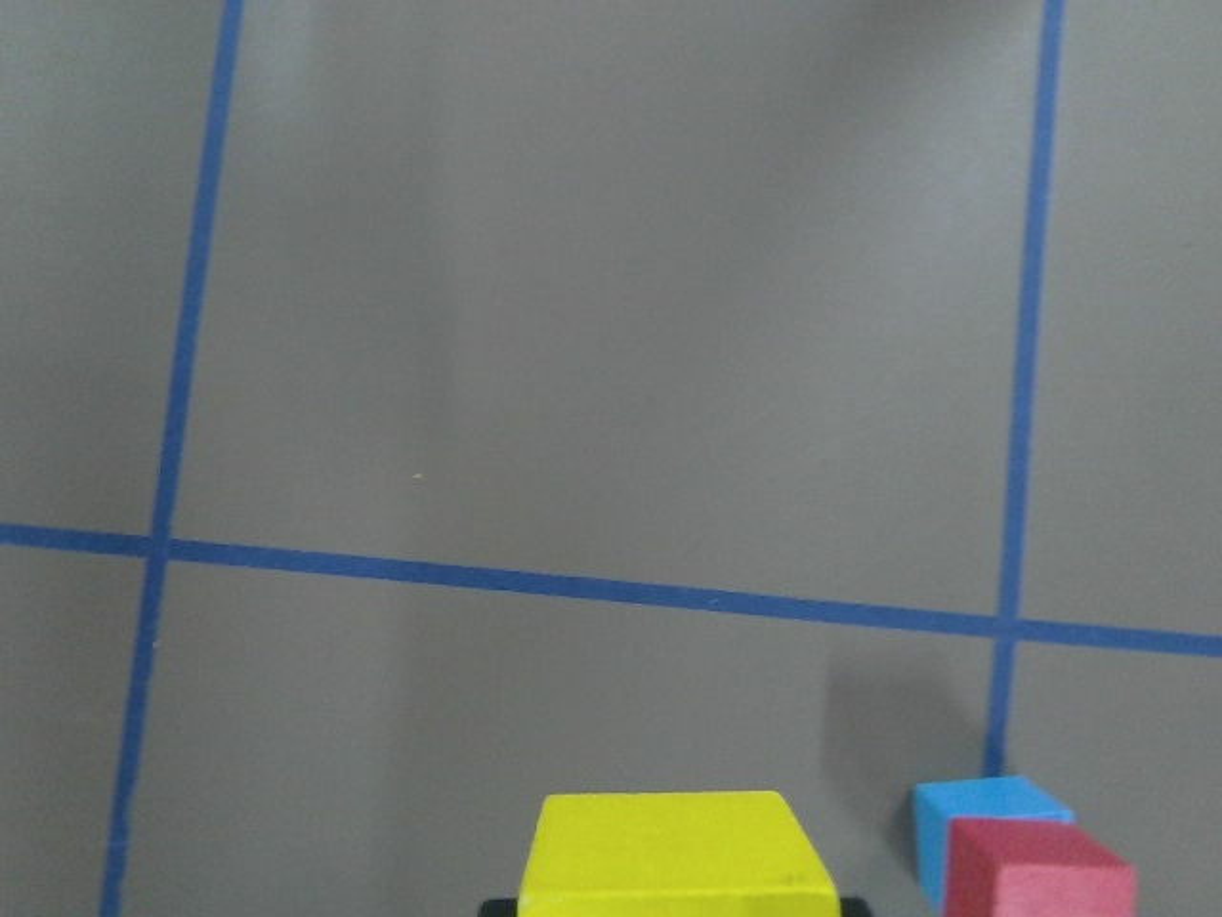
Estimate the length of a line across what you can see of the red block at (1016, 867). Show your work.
Actual span ≈ 6.6 cm
Endpoints: (949, 867), (1133, 867)
Span in the image = 1133 - 949 = 184 px
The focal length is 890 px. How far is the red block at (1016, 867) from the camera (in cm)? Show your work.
Distance from the camera = focal length × actual span / span in the image = 890 × 6.6 / 184 = 31.9 cm
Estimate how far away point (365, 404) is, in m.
0.42
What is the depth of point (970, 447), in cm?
41.8
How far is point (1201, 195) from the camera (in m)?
0.42
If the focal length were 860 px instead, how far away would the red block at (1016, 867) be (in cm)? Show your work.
Distance from the camera = focal length × actual span / span in the image = 860 × 6.6 / 184 = 30.8 cm
